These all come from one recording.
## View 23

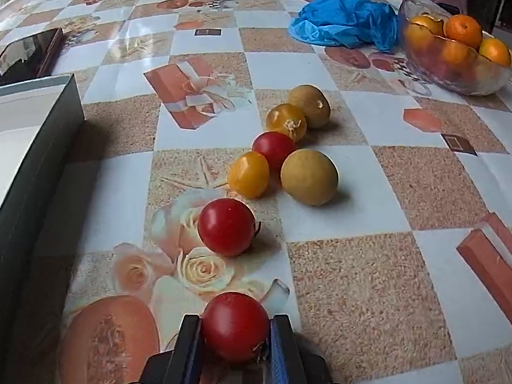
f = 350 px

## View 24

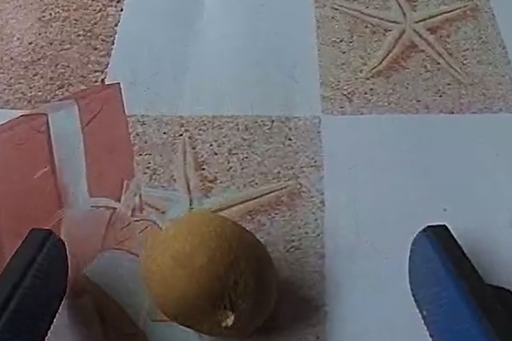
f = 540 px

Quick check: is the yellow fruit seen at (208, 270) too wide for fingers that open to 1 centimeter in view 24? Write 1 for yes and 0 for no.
1
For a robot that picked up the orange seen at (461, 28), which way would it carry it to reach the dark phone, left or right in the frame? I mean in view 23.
left
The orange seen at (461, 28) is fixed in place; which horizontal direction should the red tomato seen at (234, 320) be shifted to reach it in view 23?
right
